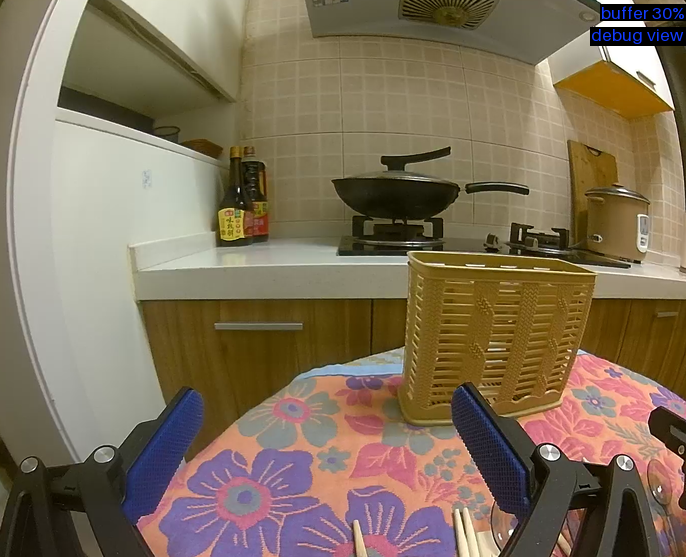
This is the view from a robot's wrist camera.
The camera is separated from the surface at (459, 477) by 0.185 m.
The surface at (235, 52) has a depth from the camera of 0.831 m.
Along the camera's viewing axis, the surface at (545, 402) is 0.254 m out.
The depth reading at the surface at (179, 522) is 0.134 m.
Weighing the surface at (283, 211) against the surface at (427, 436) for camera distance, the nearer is the surface at (427, 436).
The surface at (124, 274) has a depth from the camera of 0.419 m.
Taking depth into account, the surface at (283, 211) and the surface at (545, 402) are 0.921 m apart.
